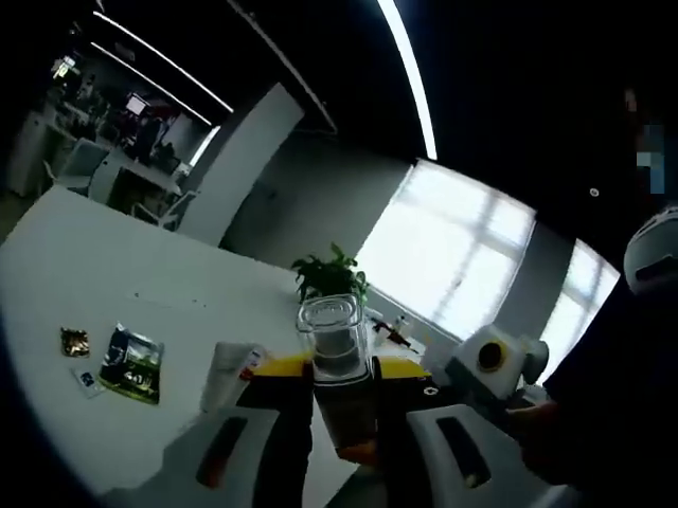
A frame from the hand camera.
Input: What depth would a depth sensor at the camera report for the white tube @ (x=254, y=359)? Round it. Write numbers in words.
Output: twenty-nine centimetres
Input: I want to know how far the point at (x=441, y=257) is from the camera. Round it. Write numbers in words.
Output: two hundred thirty-seven centimetres
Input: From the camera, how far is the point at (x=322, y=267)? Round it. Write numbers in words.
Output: one hundred eleven centimetres
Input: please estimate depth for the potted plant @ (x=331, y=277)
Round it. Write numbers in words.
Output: one hundred eight centimetres
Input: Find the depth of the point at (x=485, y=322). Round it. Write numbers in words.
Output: one hundred ninety-nine centimetres
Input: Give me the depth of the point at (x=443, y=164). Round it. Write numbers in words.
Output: two hundred fifty-six centimetres
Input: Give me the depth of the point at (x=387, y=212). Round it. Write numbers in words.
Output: two hundred seventy-five centimetres
